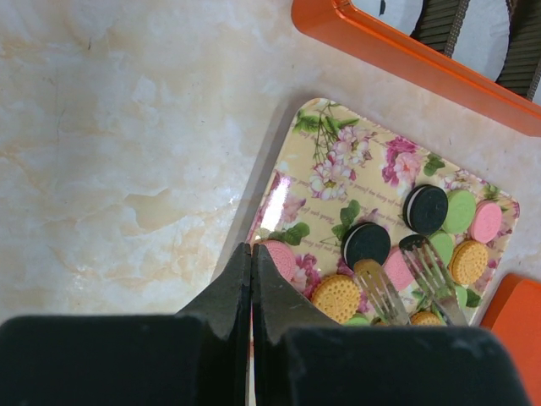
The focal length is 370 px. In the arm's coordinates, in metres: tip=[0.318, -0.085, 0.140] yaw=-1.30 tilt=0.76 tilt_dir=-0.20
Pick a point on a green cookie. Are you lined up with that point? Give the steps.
Green cookie: at (461, 199)
Going straight down, the gripper lands at: (184, 197)
Error right in the image ≈ 0.269 m
Error up in the image ≈ -0.020 m
Image right, in the arm's axes = (cos(yaw), sin(yaw)) = (cos(-1.30), sin(-1.30)) = (0.267, -0.964)
Image up, in the arm's axes = (-sin(yaw), cos(yaw)) = (0.964, 0.267)
Move = error right * image right + error up * image up = 0.269 * (0.267, -0.964) + (-0.020) * (0.964, 0.267) = (0.053, -0.265) m
Target = tip + move = (0.318, -0.085) + (0.053, -0.265) = (0.371, -0.350) m
Length of the move = sqrt(0.053^2 + (-0.265)^2) = 0.270 m
Lined up (within 0.02 m)? 0.270 >= 0.02, so no
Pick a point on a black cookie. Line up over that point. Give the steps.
Black cookie: at (426, 202)
Going straight down, the gripper lands at: (184, 197)
Error right in the image ≈ 0.218 m
Error up in the image ≈ -0.019 m
Image right, in the arm's axes = (cos(yaw), sin(yaw)) = (cos(-1.30), sin(-1.30)) = (0.267, -0.964)
Image up, in the arm's axes = (-sin(yaw), cos(yaw)) = (0.964, 0.267)
Move = error right * image right + error up * image up = 0.218 * (0.267, -0.964) + (-0.019) * (0.964, 0.267) = (0.040, -0.215) m
Target = tip + move = (0.318, -0.085) + (0.040, -0.215) = (0.358, -0.300) m
Length of the move = sqrt(0.040^2 + (-0.215)^2) = 0.219 m
Lined up already (within 0.02 m)? 0.219 >= 0.02, so no
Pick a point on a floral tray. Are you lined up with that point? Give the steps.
Floral tray: at (349, 169)
Going straight down, the gripper lands at: (184, 197)
Error right in the image ≈ 0.138 m
Error up in the image ≈ 0.014 m
Image right, in the arm's axes = (cos(yaw), sin(yaw)) = (cos(-1.30), sin(-1.30)) = (0.267, -0.964)
Image up, in the arm's axes = (-sin(yaw), cos(yaw)) = (0.964, 0.267)
Move = error right * image right + error up * image up = 0.138 * (0.267, -0.964) + 0.014 * (0.964, 0.267) = (0.050, -0.129) m
Target = tip + move = (0.318, -0.085) + (0.050, -0.129) = (0.368, -0.214) m
Length of the move = sqrt(0.050^2 + (-0.129)^2) = 0.138 m
Lined up (within 0.02 m)? 0.138 >= 0.02, so no
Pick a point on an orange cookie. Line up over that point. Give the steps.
Orange cookie: at (336, 295)
Going straight down, the gripper lands at: (184, 197)
Error right in the image ≈ 0.126 m
Error up in the image ≈ -0.094 m
Image right, in the arm's axes = (cos(yaw), sin(yaw)) = (cos(-1.30), sin(-1.30)) = (0.267, -0.964)
Image up, in the arm's axes = (-sin(yaw), cos(yaw)) = (0.964, 0.267)
Move = error right * image right + error up * image up = 0.126 * (0.267, -0.964) + (-0.094) * (0.964, 0.267) = (-0.057, -0.147) m
Target = tip + move = (0.318, -0.085) + (-0.057, -0.147) = (0.261, -0.232) m
Length of the move = sqrt((-0.057)^2 + (-0.147)^2) = 0.158 m
Lined up already (within 0.02 m)? 0.158 >= 0.02, so no
